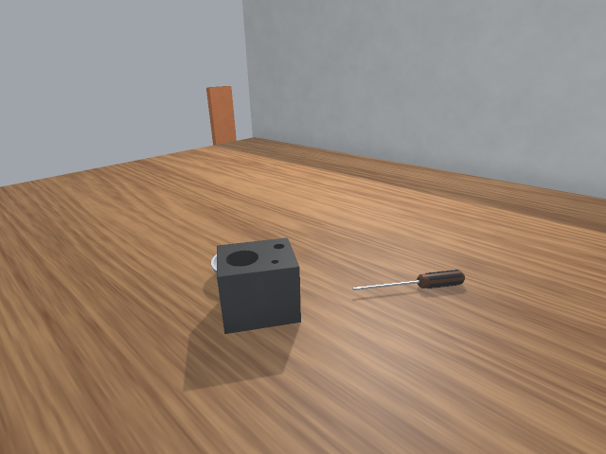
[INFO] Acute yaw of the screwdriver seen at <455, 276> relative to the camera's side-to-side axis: 9°
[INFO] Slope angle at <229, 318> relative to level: 90°
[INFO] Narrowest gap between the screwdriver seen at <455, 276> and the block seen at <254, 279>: 3 in
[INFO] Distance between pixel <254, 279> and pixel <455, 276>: 10 in
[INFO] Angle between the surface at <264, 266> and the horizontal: 1°
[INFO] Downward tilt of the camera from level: 25°
